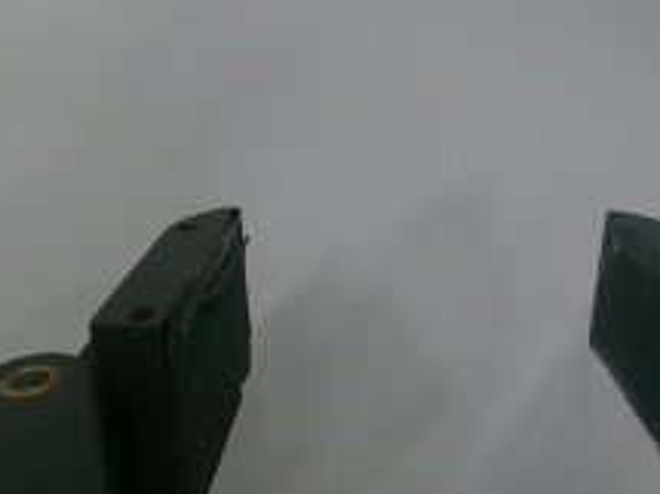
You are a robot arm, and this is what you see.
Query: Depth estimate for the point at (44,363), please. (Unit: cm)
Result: The depth is 7.6 cm.
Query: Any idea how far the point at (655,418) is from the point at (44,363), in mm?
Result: That's roughly 77 mm.
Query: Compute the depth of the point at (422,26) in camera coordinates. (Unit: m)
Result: 0.153 m.
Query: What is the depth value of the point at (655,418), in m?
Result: About 0.086 m from the camera.
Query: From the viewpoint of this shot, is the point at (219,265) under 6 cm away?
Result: no
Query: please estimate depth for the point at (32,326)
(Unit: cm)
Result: It's roughly 12.9 cm from the lens.
